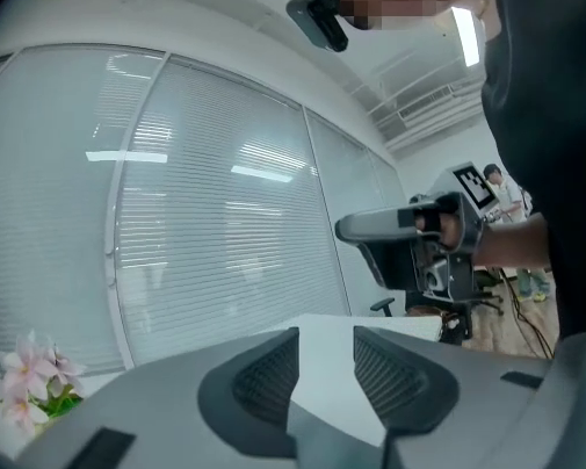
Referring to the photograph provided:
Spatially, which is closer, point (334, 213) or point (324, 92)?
point (334, 213)

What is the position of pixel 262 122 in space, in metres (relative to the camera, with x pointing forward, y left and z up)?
(1.063, 0.218, 0.739)

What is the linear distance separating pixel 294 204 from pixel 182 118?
747mm

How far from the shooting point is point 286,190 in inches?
39.44

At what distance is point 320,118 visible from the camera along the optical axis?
4.946ft

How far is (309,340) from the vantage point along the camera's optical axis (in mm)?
506

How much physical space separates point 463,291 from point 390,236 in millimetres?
102

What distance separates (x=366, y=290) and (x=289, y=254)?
0.697m

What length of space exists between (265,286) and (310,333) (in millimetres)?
299

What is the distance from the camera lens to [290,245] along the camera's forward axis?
91.0 centimetres

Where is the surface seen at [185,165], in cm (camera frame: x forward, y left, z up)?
(70.4, 47.9, 30.1)

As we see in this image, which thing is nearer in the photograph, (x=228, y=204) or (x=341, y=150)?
(x=228, y=204)

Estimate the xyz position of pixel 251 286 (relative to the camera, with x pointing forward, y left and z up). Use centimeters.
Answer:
(72.9, 18.1, -21.8)

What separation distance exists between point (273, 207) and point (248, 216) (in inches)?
6.00

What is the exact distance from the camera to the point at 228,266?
2.299 ft

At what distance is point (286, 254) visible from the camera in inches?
34.50

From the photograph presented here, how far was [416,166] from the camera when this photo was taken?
2.332 metres

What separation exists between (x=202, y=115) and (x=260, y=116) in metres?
0.400

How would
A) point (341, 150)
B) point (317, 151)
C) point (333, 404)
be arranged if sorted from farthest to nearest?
point (341, 150), point (317, 151), point (333, 404)

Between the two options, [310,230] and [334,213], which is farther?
[334,213]

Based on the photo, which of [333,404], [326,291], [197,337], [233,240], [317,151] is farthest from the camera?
[317,151]

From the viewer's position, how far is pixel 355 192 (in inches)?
59.04

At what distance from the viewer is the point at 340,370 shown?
11.74 inches
